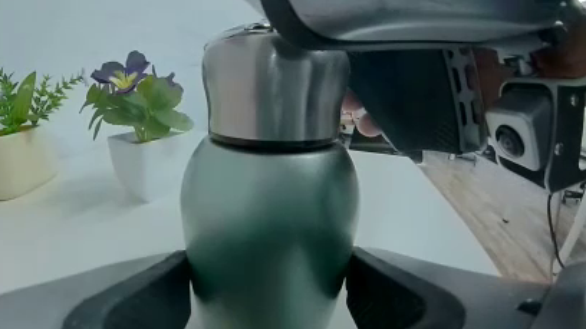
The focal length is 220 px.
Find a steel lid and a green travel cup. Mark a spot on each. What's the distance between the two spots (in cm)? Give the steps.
Steel lid: at (272, 91), depth ≈ 5.5 cm
Green travel cup: at (272, 239), depth ≈ 5.7 cm
Offset in the image plane ≈ 4.0 cm
Depth offset = 5.7 − 5.5 = 0.2 cm
Total distance = √(offset in the image plane² + depth offset²) = √(4.0² + 0.2²) = 4.0 cm
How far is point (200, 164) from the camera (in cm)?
6.5
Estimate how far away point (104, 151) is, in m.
0.380
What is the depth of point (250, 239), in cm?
5.8
